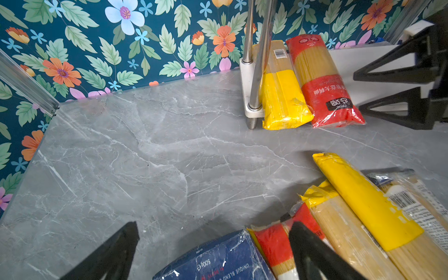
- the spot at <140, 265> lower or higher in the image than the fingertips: Lower.
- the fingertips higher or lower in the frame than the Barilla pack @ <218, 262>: Higher.
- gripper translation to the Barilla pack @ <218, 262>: Right by 0.2 cm, down by 13.3 cm, forward by 5.1 cm.
